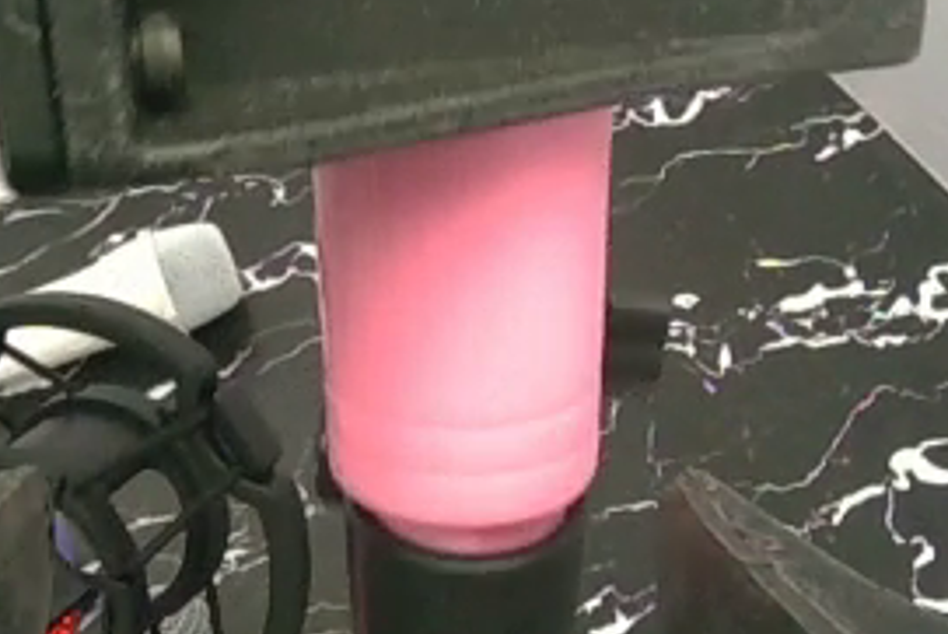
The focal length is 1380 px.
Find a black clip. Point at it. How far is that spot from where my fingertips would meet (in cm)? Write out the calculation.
Where the fingertips would meet: at (348, 505), depth ≈ 14.9 cm
Black clip: at (453, 607), depth ≈ 15.8 cm
Ahead = object depth - fingertip depth = 15.8 - 14.9 = 0.9 cm
Right of the fingertips ≈ 1.2 cm
Down from the fingertips ≈ 1.3 cm
Distance = √(ahead² + right² + down²) = √(0.9² + 1.2² + 1.3²) = 2.0 cm
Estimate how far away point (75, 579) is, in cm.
24.9
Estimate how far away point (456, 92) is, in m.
0.116
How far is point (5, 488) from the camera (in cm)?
13.6
